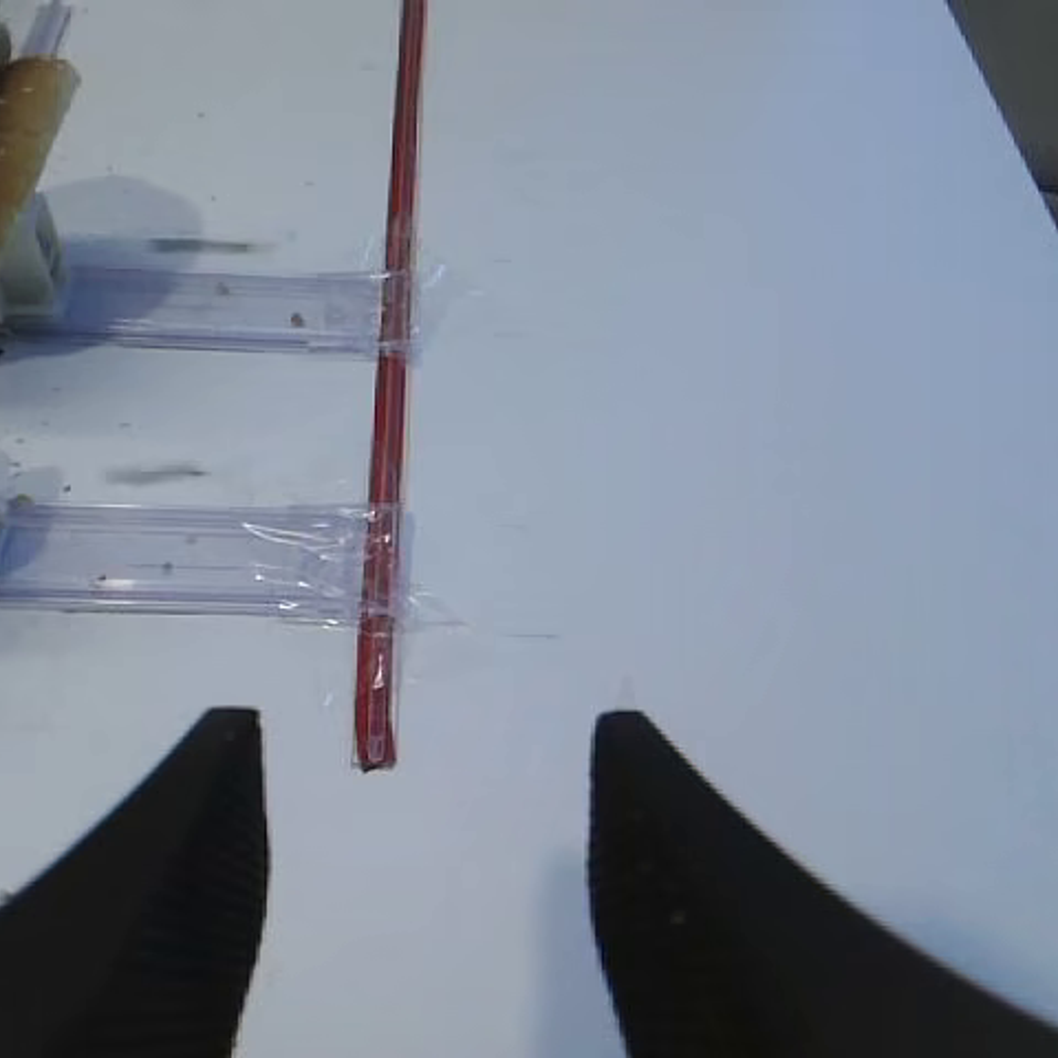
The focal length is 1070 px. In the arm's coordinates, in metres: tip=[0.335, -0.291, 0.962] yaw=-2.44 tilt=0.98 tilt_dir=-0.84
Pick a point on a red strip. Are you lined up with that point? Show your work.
Red strip: pixel (384, 444)
Spot straight below the gripper: (452, 1038)
Offset right in the image ≈ -0.020 m
Offset up in the image ≈ 0.181 m
Image right, in the arm's axes = (cos(yaw), sin(yaw)) = (cos(-2.44), sin(-2.44)) = (-0.764, -0.645)
Image up, in the arm's axes = (-sin(yaw), cos(yaw)) = (0.645, -0.764)
Move = offset right × image right + offset up × image up = -0.020 × (-0.764, -0.645) + 0.181 × (0.645, -0.764) = (0.132, -0.125) m
New position = tip + move = (0.335, -0.291) + (0.132, -0.125) = (0.467, -0.416) m
Length of the move = √(0.132² + (-0.125)²) = 0.182 m
Lined up (within 0.02 m)? 0.182 ≥ 0.02, so no
